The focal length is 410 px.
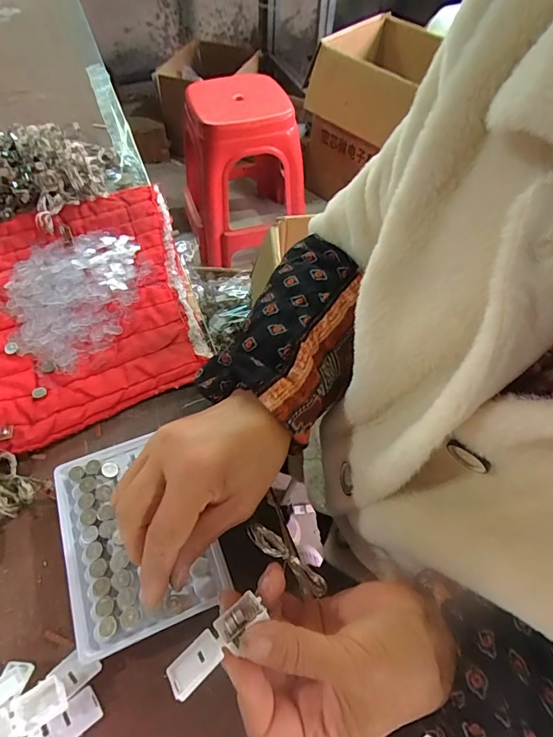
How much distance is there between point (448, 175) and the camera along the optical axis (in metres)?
0.214

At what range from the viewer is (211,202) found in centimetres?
129.2

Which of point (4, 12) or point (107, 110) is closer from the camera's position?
point (107, 110)

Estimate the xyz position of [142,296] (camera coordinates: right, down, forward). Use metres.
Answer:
(-0.139, -0.075, 0.425)

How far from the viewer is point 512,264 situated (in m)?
0.152

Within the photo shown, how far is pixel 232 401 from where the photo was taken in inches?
10.64

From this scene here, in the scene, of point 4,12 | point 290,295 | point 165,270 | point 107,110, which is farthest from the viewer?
point 4,12

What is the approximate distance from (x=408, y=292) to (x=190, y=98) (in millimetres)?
1197

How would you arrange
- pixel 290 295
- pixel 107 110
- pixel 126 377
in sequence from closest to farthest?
pixel 290 295
pixel 126 377
pixel 107 110

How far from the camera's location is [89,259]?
44.4cm

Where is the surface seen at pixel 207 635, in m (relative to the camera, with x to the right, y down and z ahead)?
(-0.037, 0.142, 0.219)

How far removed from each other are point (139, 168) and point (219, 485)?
49.7 centimetres

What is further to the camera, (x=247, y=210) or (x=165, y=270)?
(x=247, y=210)

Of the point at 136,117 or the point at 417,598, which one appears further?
the point at 136,117

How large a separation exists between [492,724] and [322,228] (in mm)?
338

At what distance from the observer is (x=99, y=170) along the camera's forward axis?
0.537 metres

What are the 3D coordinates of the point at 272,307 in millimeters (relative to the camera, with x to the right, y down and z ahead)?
(-3, -46, 307)

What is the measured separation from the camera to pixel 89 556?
271 millimetres

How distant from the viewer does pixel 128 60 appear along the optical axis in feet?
6.513

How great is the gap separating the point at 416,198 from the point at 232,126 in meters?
1.055

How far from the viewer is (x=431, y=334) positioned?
0.225 m

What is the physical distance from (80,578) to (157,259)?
1.033ft

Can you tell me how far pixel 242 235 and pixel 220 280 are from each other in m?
0.432
